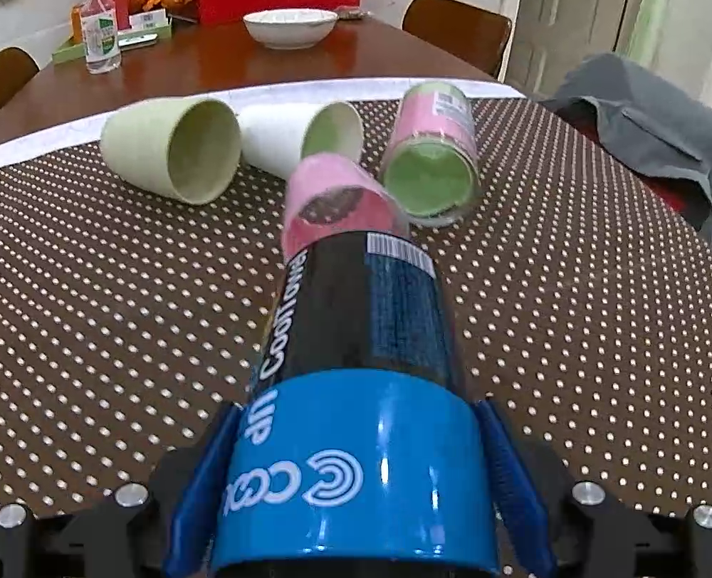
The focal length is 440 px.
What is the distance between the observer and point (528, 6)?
1.907 m

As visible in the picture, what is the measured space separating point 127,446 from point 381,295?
0.151 meters

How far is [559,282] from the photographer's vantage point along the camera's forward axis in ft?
0.926

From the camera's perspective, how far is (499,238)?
0.310 meters

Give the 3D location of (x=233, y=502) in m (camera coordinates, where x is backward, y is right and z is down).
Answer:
(-0.080, -0.025, 0.044)

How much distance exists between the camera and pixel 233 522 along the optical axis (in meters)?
0.076

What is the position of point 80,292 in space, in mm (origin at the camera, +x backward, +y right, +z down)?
(-246, -180, 2)

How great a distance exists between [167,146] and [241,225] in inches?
3.07

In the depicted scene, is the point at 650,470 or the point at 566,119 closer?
the point at 650,470

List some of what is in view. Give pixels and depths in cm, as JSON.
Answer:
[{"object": "dotted tablecloth", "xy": [34, 318], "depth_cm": 22.6}]

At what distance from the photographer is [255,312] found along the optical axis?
24.5cm

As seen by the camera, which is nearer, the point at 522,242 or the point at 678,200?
the point at 522,242

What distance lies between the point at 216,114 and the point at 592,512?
332 mm

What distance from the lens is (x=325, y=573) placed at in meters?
0.101

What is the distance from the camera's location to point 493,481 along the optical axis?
91 mm

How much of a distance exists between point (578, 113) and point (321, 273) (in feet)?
2.381

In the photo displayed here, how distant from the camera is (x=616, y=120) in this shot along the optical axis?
2.077 ft

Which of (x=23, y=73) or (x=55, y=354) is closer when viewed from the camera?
(x=55, y=354)
